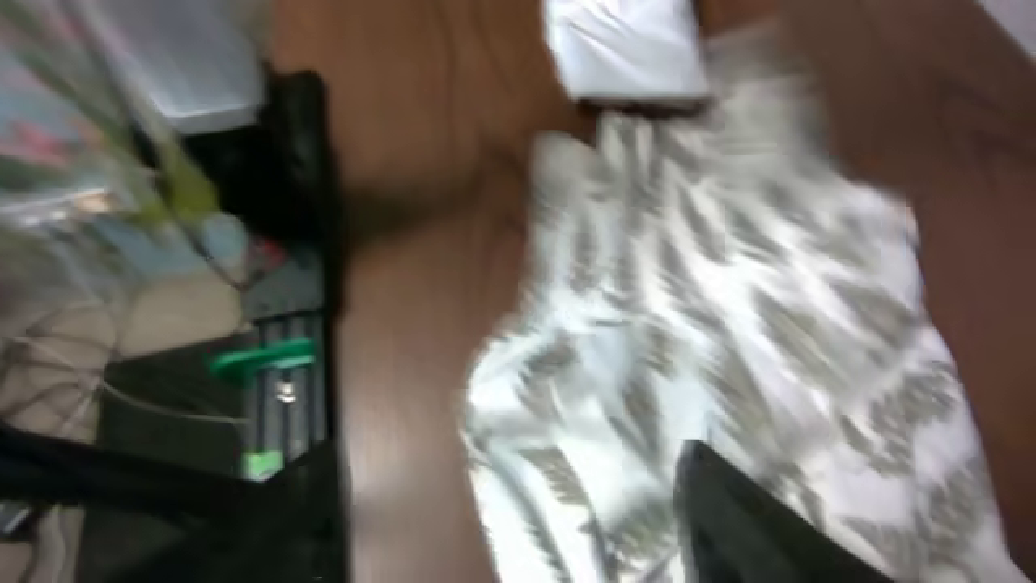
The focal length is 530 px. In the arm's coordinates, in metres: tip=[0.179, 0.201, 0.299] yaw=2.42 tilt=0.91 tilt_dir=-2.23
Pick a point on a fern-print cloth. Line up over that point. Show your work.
Fern-print cloth: at (721, 324)
Going straight down, the gripper lands at: (545, 542)
Offset right in the picture ≈ 0.140 m
Offset up in the picture ≈ 0.154 m
Picture right, in the arm's axes = (cos(yaw), sin(yaw)) = (cos(2.42), sin(2.42)) = (-0.751, 0.661)
Picture up, in the arm's axes = (-sin(yaw), cos(yaw)) = (-0.661, -0.751)
Move = offset right × picture right + offset up × picture up = 0.140 × (-0.751, 0.661) + 0.154 × (-0.661, -0.751) = (-0.207, -0.023) m
Goal = tip + move = (0.179, 0.201) + (-0.207, -0.023) = (-0.028, 0.178) m
Distance to move = √((-0.207)² + (-0.023)²) = 0.208 m
Lined up to begin with (within 0.02 m)? 0.208 ≥ 0.02, so no
